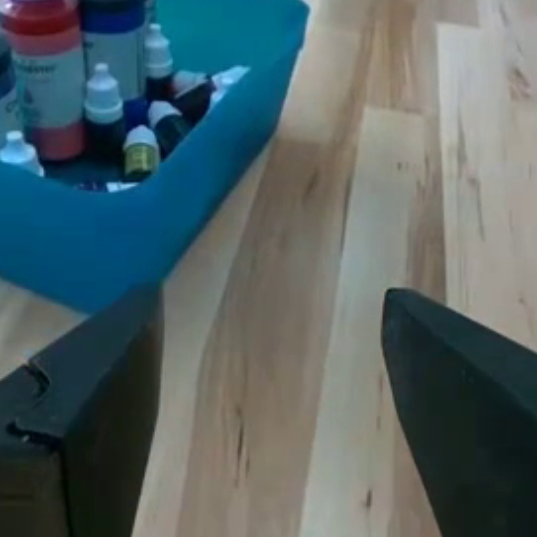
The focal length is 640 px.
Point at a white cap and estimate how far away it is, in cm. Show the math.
Pixel: (106, 109)
Opposite edges: (103, 64), (103, 123)
Span in pixels = 123 − 64 = 59 px
Physical span ≈ 2.7 cm
Distance = focal length × physical span ÷ span in pixels = 640 × 2.7 ÷ 59 = 29.3 cm
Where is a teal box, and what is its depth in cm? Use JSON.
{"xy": [74, 242], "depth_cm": 21.7}
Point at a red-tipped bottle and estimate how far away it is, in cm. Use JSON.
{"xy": [38, 14], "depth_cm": 26.3}
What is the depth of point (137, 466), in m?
0.087
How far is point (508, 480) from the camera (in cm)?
7.0
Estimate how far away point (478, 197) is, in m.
0.313
